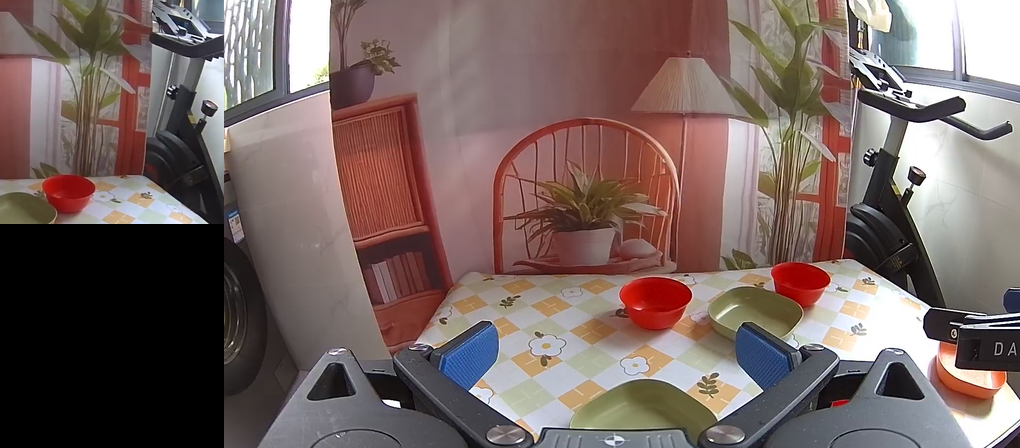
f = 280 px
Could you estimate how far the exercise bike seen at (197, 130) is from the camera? 925 mm
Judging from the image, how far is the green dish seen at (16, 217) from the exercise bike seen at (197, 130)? 651 mm
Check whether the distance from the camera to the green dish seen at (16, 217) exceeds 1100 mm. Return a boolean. false
